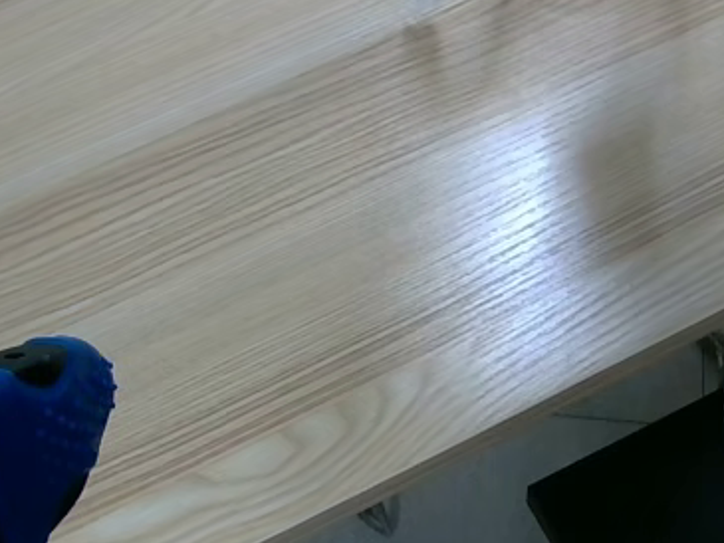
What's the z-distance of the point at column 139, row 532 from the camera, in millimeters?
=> Maybe 266mm.
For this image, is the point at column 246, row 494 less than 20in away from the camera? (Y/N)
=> Y
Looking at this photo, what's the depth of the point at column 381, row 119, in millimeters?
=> The depth is 356mm.
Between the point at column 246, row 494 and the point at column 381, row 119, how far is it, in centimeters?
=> I get 17.7cm.
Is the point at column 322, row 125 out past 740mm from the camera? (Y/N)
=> N
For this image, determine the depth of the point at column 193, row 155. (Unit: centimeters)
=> 36.4cm, roughly.
